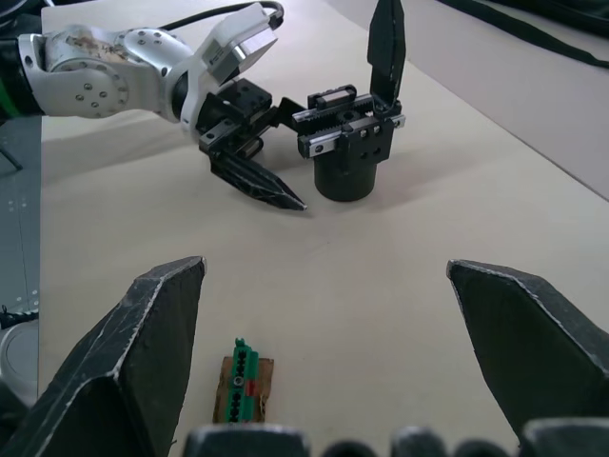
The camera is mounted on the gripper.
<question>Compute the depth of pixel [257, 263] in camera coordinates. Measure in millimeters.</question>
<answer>About 243 millimeters</answer>
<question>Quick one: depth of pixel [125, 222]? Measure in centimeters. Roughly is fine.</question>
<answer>About 27 centimeters</answer>
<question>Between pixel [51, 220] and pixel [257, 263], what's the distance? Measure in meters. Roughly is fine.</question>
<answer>About 0.16 meters</answer>
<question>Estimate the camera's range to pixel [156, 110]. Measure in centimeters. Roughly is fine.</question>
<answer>About 30 centimeters</answer>
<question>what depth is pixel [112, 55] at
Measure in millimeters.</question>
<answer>About 273 millimeters</answer>
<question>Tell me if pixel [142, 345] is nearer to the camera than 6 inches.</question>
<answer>Yes</answer>
